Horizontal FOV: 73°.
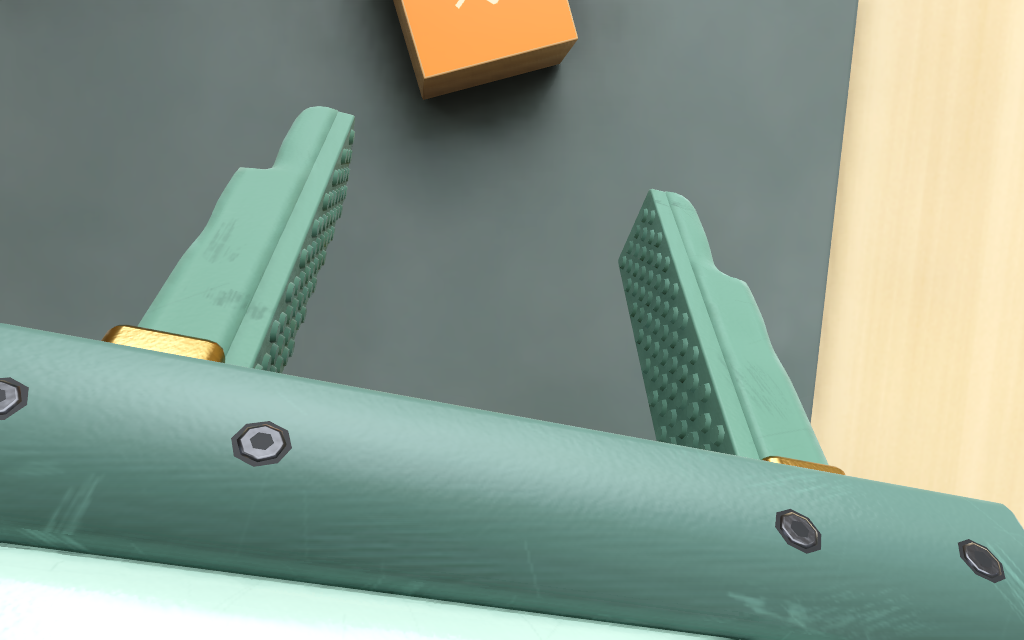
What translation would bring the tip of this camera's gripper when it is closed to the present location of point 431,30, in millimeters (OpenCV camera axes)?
(-18, -48, 32)

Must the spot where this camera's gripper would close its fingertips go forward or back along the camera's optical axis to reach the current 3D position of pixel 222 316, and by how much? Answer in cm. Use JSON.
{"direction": "back", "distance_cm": 6.4}

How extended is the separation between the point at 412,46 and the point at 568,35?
0.04m

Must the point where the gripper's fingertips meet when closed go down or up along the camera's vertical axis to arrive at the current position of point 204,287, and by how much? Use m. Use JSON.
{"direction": "down", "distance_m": 0.023}

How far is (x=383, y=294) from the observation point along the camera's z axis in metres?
0.21

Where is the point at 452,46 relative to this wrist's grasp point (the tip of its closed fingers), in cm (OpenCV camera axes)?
(-1.2, -4.4, 3.3)

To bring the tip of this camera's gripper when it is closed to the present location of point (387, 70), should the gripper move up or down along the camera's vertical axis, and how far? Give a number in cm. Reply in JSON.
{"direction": "up", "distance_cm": 4.6}

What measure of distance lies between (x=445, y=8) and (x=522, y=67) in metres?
0.03

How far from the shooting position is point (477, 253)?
21.2 centimetres

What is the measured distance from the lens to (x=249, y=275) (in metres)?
0.09

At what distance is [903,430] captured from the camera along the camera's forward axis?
0.806ft

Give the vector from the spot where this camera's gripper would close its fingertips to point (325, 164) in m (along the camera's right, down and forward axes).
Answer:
(-0.029, 0.000, -0.029)

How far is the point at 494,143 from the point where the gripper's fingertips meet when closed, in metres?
0.07

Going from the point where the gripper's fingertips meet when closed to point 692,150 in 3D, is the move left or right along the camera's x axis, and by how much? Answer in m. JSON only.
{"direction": "right", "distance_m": 0.060}

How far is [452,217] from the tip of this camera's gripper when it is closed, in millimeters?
62

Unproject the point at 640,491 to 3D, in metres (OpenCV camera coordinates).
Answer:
(0.012, 0.016, 0.066)

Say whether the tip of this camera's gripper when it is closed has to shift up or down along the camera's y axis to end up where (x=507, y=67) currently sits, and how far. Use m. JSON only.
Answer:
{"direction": "up", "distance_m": 0.044}

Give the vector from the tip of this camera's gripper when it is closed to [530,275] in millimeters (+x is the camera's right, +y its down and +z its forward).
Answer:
(9, 14, 64)

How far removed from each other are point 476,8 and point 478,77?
0.02m

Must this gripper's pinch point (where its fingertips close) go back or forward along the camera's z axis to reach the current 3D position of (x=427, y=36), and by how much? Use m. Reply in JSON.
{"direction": "forward", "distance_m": 0.032}
